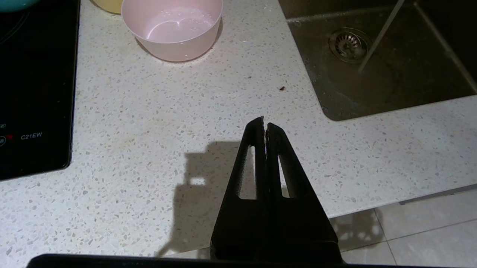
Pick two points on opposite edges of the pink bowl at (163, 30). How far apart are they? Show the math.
Actual size ≈ 11.0 cm
Opposite edges: (130, 30), (217, 30)
Size in pixels = 217 − 130 = 87 px
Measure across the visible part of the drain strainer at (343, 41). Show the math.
Actual size ≈ 9.8 cm
Opposite edges: (330, 35), (366, 53)
Size in pixels = √((366 − 330)² + (53 − 35)²) = 40 px
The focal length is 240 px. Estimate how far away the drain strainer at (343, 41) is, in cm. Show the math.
Distance from the camera = focal length × actual size / size in pixels = 240 × 9.8 / 40 = 58.8 cm
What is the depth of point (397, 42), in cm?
61.0
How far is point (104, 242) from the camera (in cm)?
23.3
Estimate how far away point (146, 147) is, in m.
0.27
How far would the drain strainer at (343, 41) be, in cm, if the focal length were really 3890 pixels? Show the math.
Distance from the camera = focal length × actual size / size in pixels = 3890 × 9.8 / 40 = 953.0 cm
